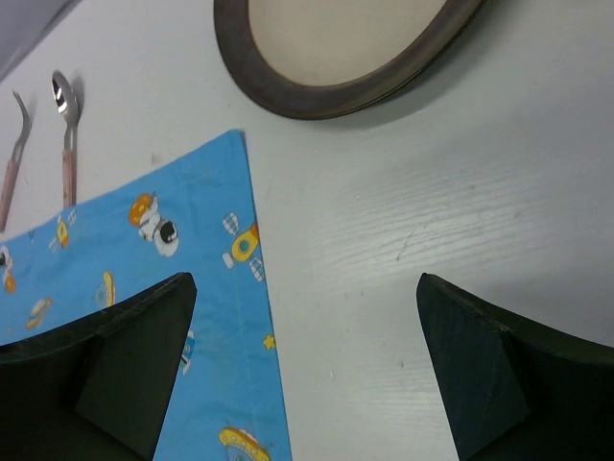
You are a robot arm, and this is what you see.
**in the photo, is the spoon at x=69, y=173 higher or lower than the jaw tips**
Higher.

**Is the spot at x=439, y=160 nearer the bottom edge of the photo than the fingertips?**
No.

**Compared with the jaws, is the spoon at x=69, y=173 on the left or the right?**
Left.

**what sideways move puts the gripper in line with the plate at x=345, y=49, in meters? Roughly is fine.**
Right by 0.03 m.

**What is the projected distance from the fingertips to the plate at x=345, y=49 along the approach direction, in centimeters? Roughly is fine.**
20 cm.

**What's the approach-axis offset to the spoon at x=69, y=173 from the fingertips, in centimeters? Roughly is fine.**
28 cm.

